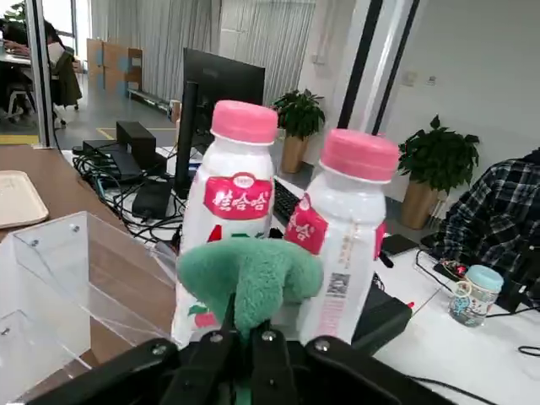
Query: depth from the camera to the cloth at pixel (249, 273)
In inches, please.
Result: Depth: 5.3 in.
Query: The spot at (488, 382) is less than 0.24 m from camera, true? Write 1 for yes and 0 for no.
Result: 0
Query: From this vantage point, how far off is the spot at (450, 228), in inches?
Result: Roughly 39.3 in.
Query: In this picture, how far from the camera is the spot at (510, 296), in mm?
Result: Close to 785 mm.
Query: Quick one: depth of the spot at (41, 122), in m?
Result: Approximately 1.090 m.
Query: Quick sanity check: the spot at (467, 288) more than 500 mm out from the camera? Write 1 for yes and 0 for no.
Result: 1
